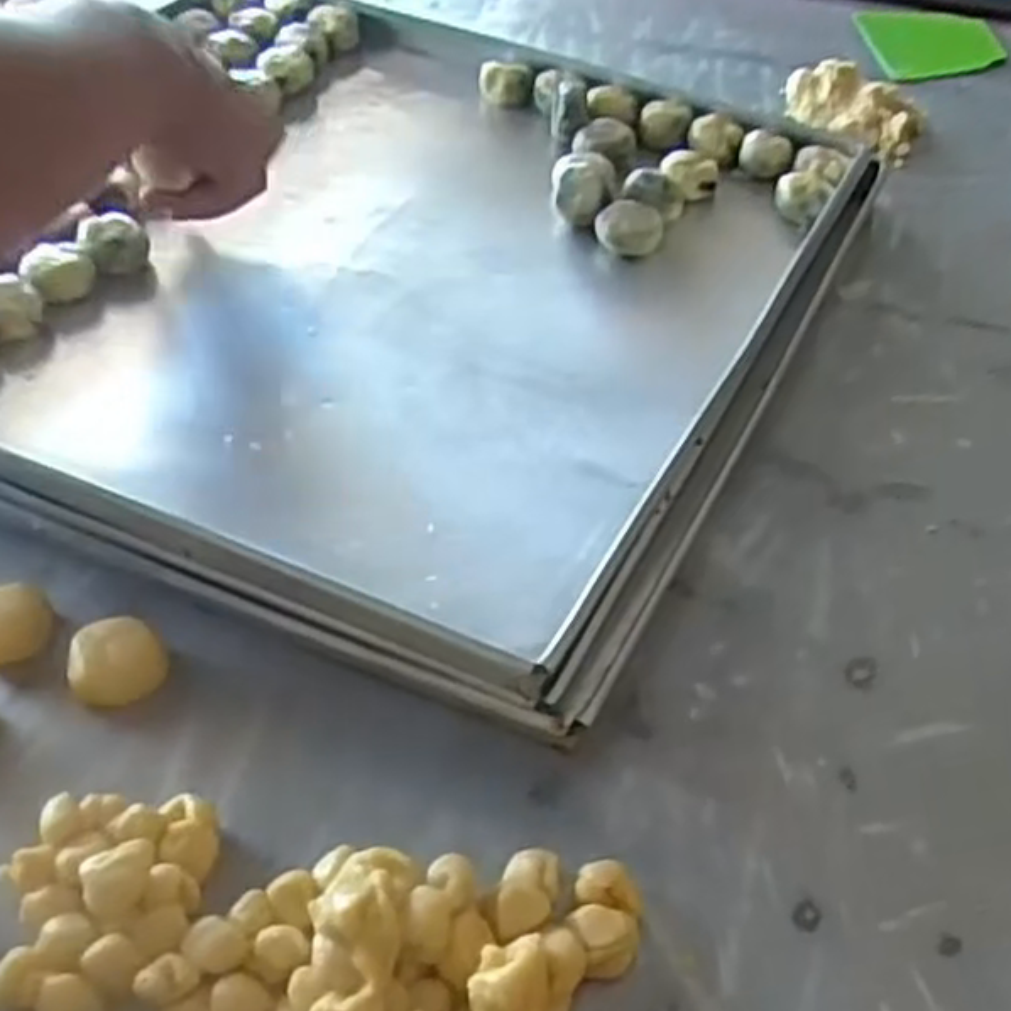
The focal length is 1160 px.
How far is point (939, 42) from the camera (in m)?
0.954
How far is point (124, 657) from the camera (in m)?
0.501
